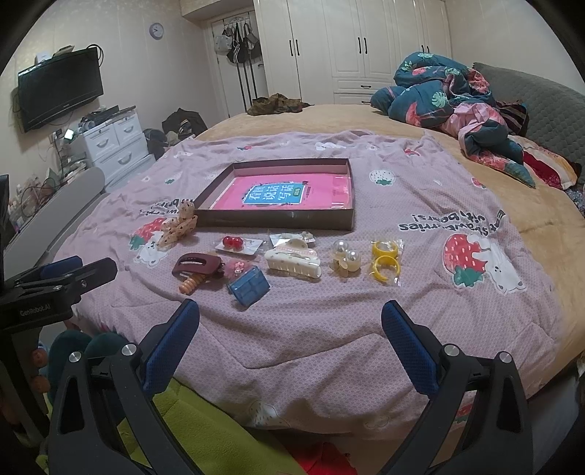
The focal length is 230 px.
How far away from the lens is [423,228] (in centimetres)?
33.2

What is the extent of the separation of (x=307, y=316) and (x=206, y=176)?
1.686 ft

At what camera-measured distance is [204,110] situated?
105.68 inches

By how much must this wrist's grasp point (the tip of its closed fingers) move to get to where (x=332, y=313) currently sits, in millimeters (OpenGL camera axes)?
(46, -45, -109)

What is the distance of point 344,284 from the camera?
0.274 meters

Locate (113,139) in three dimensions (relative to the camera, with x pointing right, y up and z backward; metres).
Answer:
(-1.249, 0.707, -1.094)

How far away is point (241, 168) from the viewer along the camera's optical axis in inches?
22.32

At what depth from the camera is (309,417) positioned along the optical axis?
0.612ft

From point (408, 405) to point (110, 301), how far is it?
444mm

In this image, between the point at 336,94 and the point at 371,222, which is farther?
the point at 336,94

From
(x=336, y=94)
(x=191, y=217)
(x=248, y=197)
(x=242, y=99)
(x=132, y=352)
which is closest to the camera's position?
(x=132, y=352)

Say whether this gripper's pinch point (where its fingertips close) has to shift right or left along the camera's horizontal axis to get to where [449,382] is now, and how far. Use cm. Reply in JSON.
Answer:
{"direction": "right", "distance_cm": 5.0}

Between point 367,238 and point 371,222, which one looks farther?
point 371,222

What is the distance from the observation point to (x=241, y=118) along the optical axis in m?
1.404

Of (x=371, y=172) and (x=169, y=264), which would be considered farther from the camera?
(x=371, y=172)

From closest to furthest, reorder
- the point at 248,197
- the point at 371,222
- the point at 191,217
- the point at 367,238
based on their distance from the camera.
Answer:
1. the point at 367,238
2. the point at 371,222
3. the point at 191,217
4. the point at 248,197

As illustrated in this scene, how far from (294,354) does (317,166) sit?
1.440ft

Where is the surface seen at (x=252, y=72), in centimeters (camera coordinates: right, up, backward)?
(-57.0, 250.0, -264.3)

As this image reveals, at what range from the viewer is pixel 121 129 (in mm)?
1143

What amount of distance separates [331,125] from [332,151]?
44.9 cm

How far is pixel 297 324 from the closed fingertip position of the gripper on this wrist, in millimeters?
113

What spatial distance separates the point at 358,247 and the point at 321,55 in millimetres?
2719

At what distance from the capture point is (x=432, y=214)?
1.195 ft

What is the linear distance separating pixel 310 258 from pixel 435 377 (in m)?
0.237

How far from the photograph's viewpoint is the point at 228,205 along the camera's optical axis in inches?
18.28

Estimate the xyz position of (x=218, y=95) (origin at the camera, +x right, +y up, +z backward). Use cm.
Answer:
(-114.6, 229.6, -290.0)

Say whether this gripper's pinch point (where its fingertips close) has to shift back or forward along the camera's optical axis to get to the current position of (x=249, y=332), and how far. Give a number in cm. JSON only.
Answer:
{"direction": "forward", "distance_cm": 10.3}
